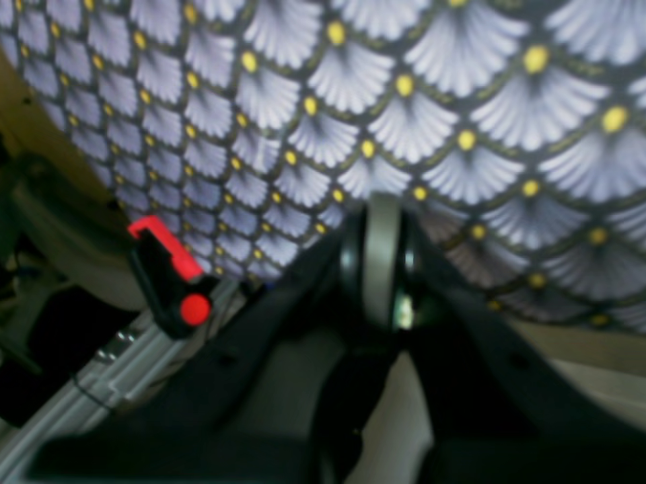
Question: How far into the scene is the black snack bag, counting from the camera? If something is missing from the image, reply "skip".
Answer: skip

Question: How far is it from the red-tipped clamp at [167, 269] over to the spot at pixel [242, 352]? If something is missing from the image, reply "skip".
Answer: 241 millimetres

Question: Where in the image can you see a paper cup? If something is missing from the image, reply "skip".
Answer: skip

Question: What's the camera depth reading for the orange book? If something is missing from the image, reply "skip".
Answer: skip

